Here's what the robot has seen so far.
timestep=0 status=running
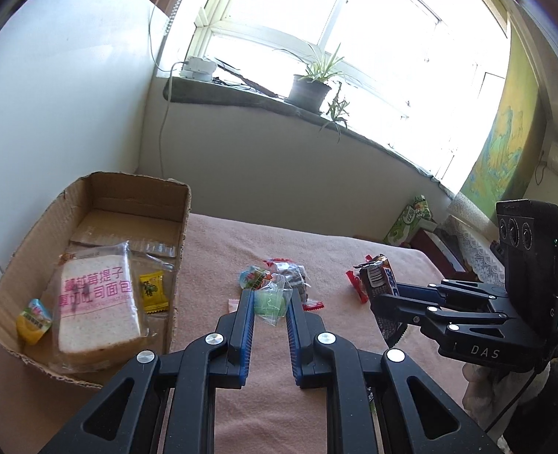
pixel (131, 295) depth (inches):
5.8
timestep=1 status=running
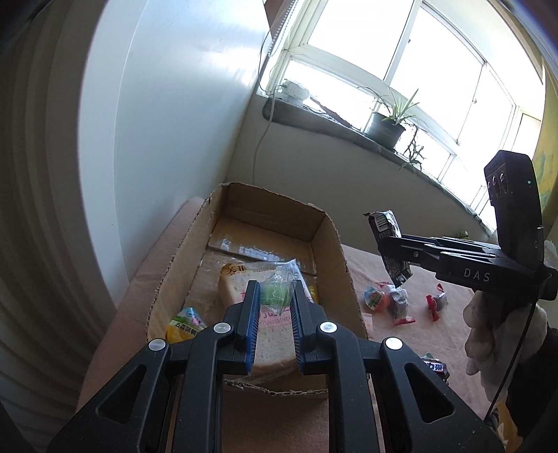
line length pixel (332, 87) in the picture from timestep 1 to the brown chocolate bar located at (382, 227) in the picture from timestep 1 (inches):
54.2
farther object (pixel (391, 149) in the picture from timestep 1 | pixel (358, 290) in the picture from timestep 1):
pixel (391, 149) in the picture from timestep 1
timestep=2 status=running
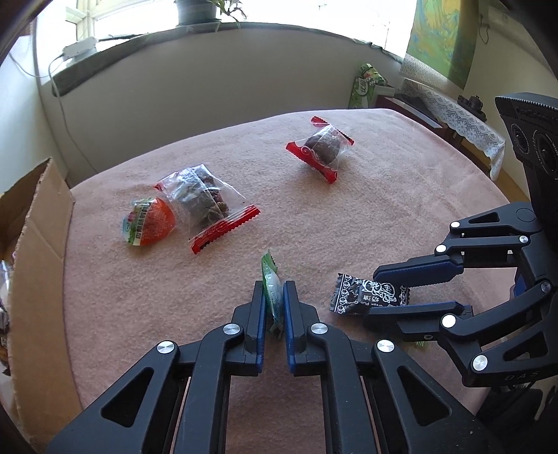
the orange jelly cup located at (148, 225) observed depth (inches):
5.3
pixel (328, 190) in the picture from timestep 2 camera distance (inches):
7.4
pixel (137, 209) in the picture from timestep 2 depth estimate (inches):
5.4
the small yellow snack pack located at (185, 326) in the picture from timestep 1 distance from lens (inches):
6.0
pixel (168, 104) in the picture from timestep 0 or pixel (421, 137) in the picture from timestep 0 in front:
pixel (168, 104) in the picture from timestep 0
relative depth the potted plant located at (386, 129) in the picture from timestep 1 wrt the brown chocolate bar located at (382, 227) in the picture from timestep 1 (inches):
18.6
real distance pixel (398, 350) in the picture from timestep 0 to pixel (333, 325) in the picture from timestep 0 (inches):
8.2
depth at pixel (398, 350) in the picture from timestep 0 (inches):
2.6
